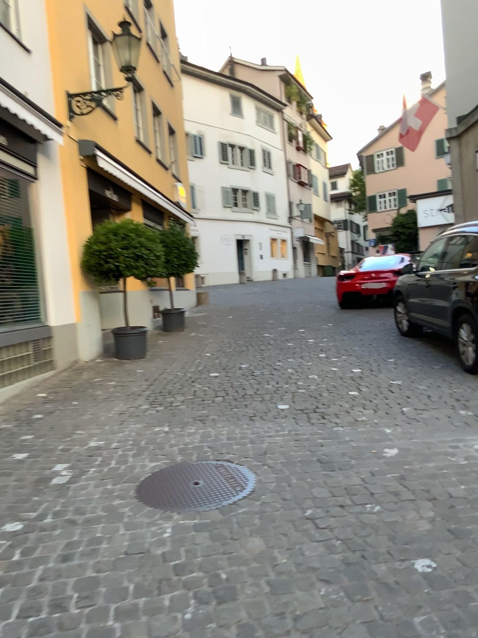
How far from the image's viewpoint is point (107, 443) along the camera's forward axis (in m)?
4.04

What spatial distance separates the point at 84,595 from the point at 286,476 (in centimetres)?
143

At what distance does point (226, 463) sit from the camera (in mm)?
3490

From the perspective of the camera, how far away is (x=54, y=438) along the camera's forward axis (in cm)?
423

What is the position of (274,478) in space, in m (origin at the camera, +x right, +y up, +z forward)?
(0.22, -1.02, 3.22)

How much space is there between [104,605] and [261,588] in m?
0.63

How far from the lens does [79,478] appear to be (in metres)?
3.41

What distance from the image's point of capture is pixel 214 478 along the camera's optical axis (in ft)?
10.7

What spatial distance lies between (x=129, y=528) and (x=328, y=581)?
107cm

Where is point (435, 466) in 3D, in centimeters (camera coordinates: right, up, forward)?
(125, -97, 333)

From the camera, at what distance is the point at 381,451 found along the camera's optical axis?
3.60 m

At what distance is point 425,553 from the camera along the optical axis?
2.35m

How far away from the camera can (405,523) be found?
2623 millimetres

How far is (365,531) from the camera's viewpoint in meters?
2.56

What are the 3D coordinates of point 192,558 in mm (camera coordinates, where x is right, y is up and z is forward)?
(-209, -1114, 2383)
